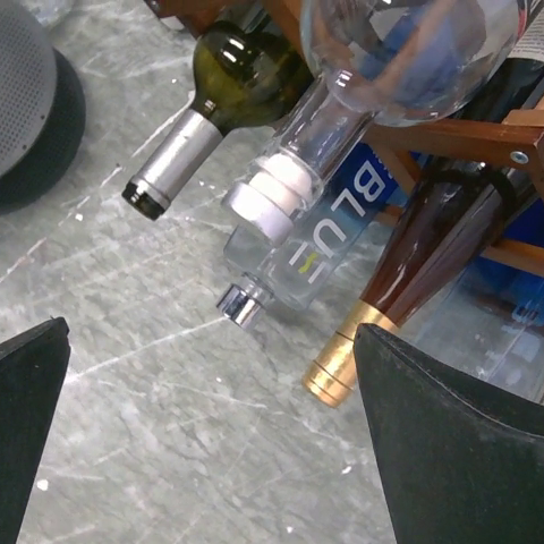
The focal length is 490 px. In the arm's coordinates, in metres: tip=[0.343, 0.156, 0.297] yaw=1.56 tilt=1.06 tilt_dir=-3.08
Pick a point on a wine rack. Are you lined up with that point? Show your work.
Wine rack: at (524, 142)
Spot straight below the gripper: (265, 353)
Offset right in the image ≈ 0.122 m
Offset up in the image ≈ 0.080 m
Image right, in the arm's axes = (cos(yaw), sin(yaw)) = (cos(1.56), sin(1.56)) = (0.011, 1.000)
Image up, in the arm's axes = (-sin(yaw), cos(yaw)) = (-1.000, 0.011)
Move = offset right * image right + offset up * image up = 0.122 * (0.011, 1.000) + 0.080 * (-1.000, 0.011) = (-0.079, 0.123) m
Target = tip + move = (0.343, 0.156) + (-0.079, 0.123) = (0.264, 0.279) m
Length of the move = sqrt((-0.079)^2 + 0.123^2) = 0.146 m
Lined up (within 0.02 m)? 0.146 >= 0.02, so no
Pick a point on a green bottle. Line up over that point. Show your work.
Green bottle: at (249, 70)
Spot straight below the gripper: (265, 353)
Offset right in the image ≈ 0.004 m
Offset up in the image ≈ 0.160 m
Image right, in the arm's axes = (cos(yaw), sin(yaw)) = (cos(1.56), sin(1.56)) = (0.011, 1.000)
Image up, in the arm's axes = (-sin(yaw), cos(yaw)) = (-1.000, 0.011)
Move = offset right * image right + offset up * image up = 0.004 * (0.011, 1.000) + 0.160 * (-1.000, 0.011) = (-0.160, 0.006) m
Target = tip + move = (0.343, 0.156) + (-0.160, 0.006) = (0.183, 0.162) m
Length of the move = sqrt((-0.160)^2 + 0.006^2) = 0.160 m
Lined up already (within 0.02 m)? 0.160 >= 0.02, so no
